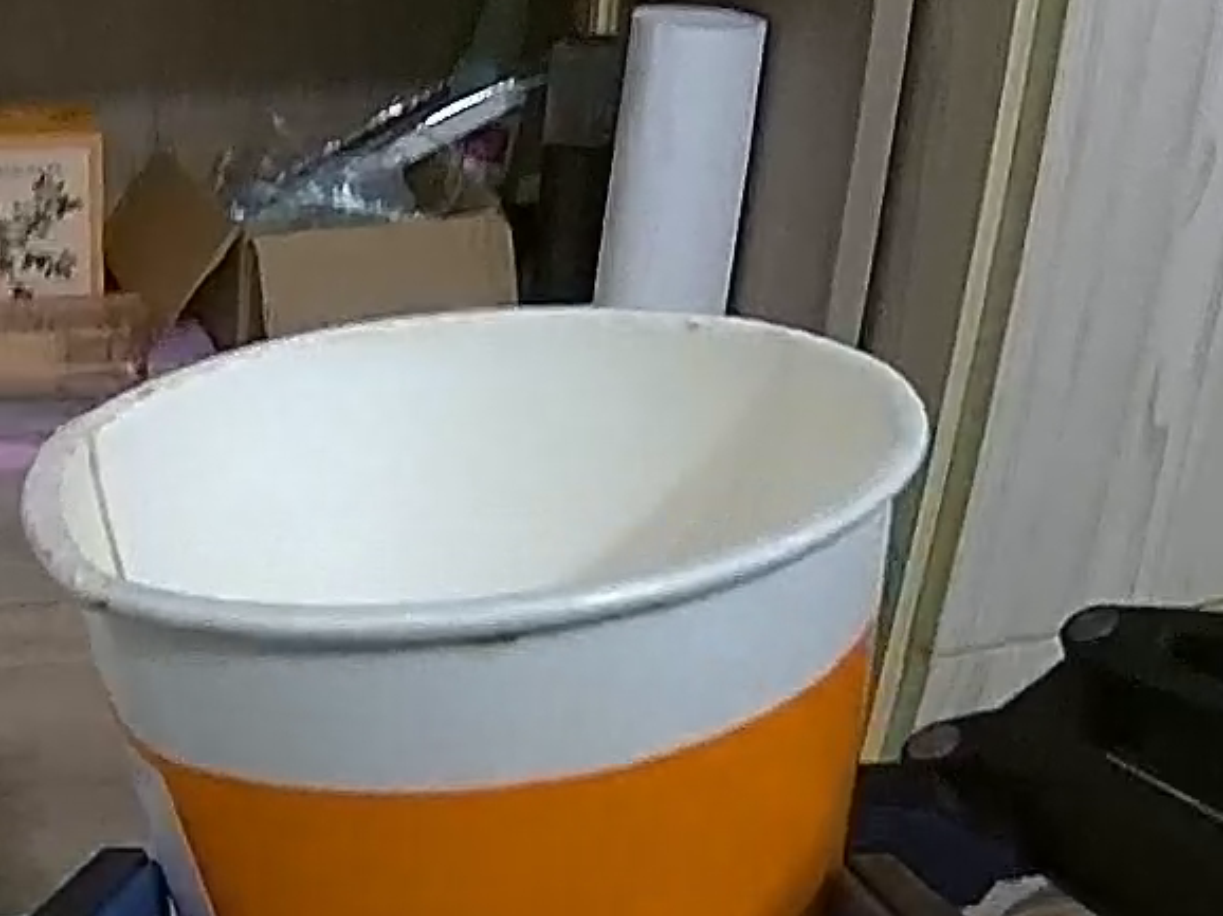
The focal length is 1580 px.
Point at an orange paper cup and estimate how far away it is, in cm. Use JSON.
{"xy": [481, 633], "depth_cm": 11.3}
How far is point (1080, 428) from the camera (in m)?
0.604
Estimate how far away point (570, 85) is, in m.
0.687
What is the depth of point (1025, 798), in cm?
17.3
